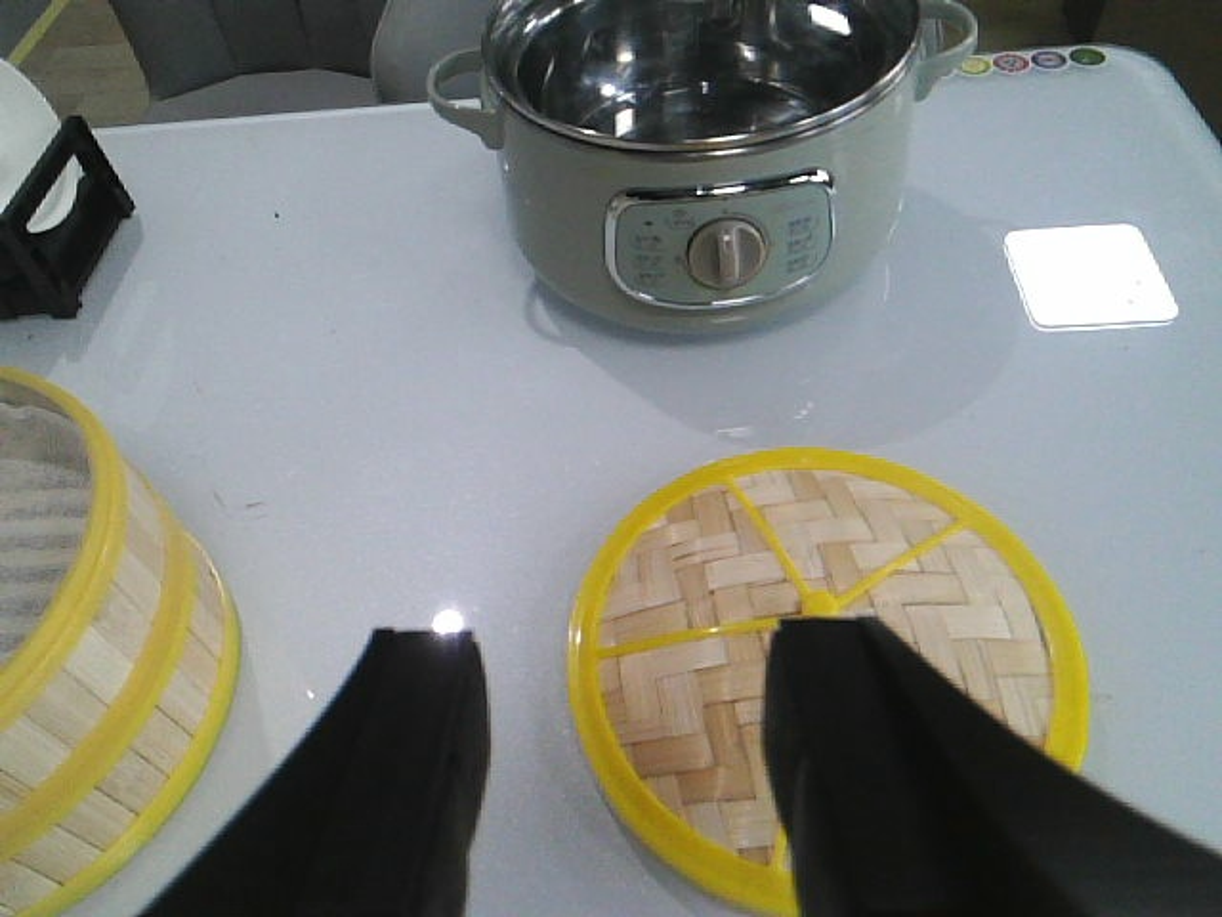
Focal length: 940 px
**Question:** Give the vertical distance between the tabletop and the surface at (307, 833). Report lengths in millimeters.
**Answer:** 330

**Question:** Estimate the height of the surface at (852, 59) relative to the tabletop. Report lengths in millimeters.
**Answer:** 128

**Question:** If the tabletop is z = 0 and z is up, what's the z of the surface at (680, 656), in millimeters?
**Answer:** 31

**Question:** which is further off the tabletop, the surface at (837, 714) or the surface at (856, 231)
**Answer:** surface at (837, 714)

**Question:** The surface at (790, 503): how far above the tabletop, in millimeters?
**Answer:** 28

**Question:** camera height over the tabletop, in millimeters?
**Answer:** 408

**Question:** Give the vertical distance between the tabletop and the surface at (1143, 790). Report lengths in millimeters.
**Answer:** 0

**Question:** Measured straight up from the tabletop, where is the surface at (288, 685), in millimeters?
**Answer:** 0

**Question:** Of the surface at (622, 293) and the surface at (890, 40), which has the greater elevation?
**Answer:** surface at (890, 40)

